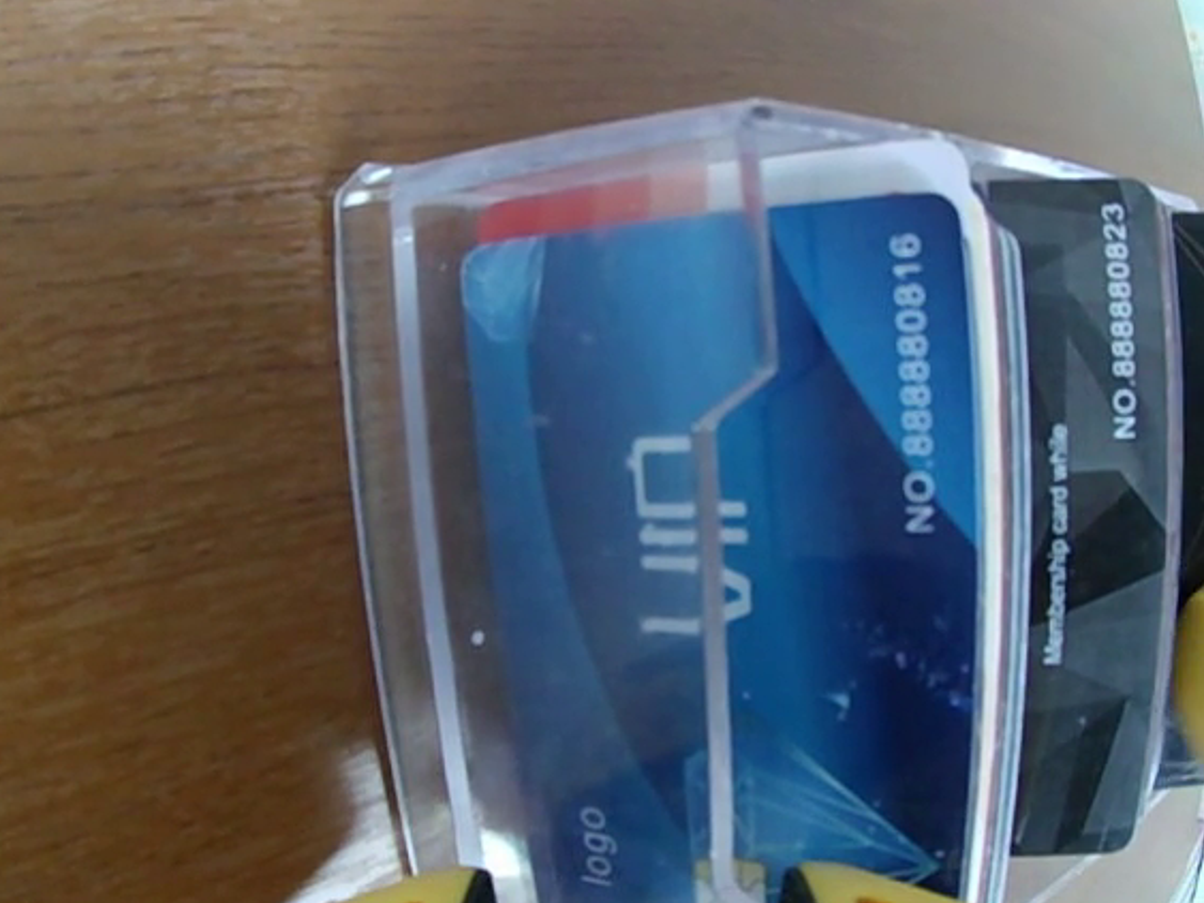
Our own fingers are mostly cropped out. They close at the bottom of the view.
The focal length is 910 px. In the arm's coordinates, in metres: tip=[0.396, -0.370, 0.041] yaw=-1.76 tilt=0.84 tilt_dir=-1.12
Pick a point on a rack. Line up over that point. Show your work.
Rack: at (379, 478)
Going straight down, the gripper lands at: (673, 886)
Error right in the image ≈ -0.019 m
Error up in the image ≈ 0.044 m
Image right, in the arm's axes = (cos(yaw), sin(yaw)) = (cos(-1.76), sin(-1.76)) = (-0.188, -0.982)
Image up, in the arm's axes = (-sin(yaw), cos(yaw)) = (0.982, -0.188)
Move = error right × image right + error up × image up = -0.019 × (-0.188, -0.982) + 0.044 × (0.982, -0.188) = (0.047, 0.010) m
Target = tip + move = (0.396, -0.370) + (0.047, 0.010) = (0.443, -0.360) m
Length of the move = √(0.047² + 0.010²) = 0.048 m
Lined up before moving (within 0.02 m)? 0.048 ≥ 0.02, so no
